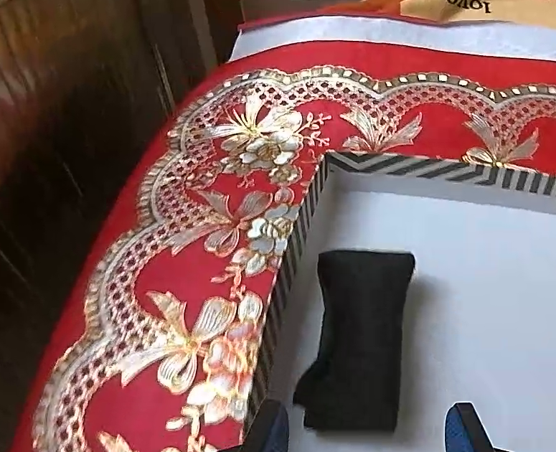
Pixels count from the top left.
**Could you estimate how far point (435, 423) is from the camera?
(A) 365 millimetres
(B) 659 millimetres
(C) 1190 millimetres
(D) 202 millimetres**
(D) 202 millimetres

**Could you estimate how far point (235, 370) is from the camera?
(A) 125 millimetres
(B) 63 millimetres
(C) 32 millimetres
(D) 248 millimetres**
(D) 248 millimetres

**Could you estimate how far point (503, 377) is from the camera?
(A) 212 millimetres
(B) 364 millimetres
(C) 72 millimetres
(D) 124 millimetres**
(A) 212 millimetres

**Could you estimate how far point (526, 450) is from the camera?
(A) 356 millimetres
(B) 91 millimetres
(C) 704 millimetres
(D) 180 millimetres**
(D) 180 millimetres

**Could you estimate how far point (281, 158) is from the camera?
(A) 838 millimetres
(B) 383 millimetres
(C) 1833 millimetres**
(B) 383 millimetres

